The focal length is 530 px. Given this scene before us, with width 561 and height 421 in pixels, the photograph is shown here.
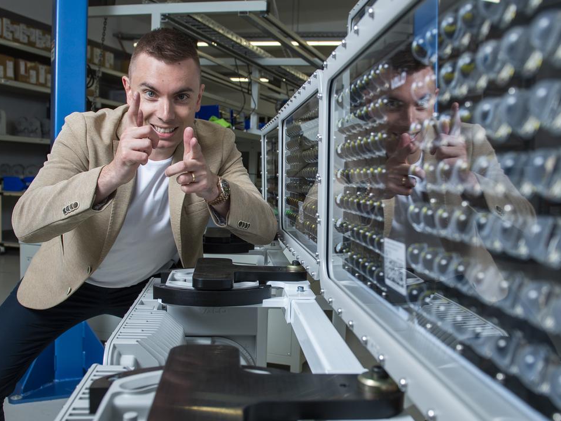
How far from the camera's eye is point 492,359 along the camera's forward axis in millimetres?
506

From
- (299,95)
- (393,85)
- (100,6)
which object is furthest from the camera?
(100,6)

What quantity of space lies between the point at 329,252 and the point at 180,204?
2.29 ft

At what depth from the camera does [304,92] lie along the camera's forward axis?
3.76ft

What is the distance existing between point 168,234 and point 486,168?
130cm

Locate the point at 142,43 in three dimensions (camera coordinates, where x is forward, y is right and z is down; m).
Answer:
(1.49, -0.39, -0.47)

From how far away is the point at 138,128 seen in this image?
116 centimetres

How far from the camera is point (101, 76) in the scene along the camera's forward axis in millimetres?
6758

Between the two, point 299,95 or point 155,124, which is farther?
point 155,124

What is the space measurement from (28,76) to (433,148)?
20.1 ft

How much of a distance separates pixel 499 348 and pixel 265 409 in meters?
0.22

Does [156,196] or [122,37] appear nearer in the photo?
[156,196]

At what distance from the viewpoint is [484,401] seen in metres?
0.43

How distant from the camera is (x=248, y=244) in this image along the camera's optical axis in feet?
5.84

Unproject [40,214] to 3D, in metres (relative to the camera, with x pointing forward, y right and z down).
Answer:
(1.32, -0.60, 0.01)

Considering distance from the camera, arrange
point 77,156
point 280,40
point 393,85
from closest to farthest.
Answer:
point 393,85 < point 77,156 < point 280,40

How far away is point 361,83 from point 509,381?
0.45m

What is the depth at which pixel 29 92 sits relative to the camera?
641 cm

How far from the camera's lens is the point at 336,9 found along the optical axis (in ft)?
27.9

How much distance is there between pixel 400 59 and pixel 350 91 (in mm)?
207

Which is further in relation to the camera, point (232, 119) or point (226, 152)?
point (232, 119)

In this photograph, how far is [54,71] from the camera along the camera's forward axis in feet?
6.90

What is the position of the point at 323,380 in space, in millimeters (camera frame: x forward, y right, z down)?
(572, 46, 183)
